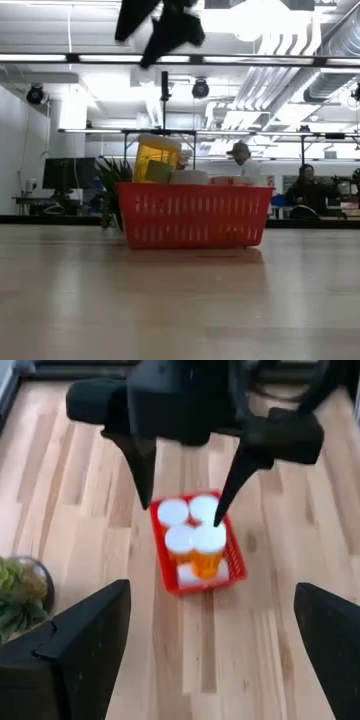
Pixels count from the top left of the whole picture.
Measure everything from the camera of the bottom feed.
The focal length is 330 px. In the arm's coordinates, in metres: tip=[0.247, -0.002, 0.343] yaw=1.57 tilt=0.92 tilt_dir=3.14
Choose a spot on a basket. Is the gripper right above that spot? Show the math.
Basket: at (238, 564)
Where the gripper would land: (197, 708)
Offset right in the picture ≈ 0.059 m
Offset up in the picture ≈ 0.175 m
Picture right, in the arm's axes = (cos(yaw), sin(yaw)) = (cos(1.57), sin(1.57)) = (0.001, 1.000)
Picture up, in the arm's axes = (-sin(yaw), cos(yaw)) = (-1.000, 0.001)
Move = offset right · picture right + offset up · picture up = 0.059 · (0.001, 1.000) + 0.175 · (-1.000, 0.001) = (-0.175, 0.059) m
Target = tip + move = (0.247, -0.002) + (-0.175, 0.059) = (0.072, 0.057) m
Distance to move = √((-0.175)² + 0.059²) = 0.185 m
Lined up (within 0.02 m)? 0.185 ≥ 0.02, so no
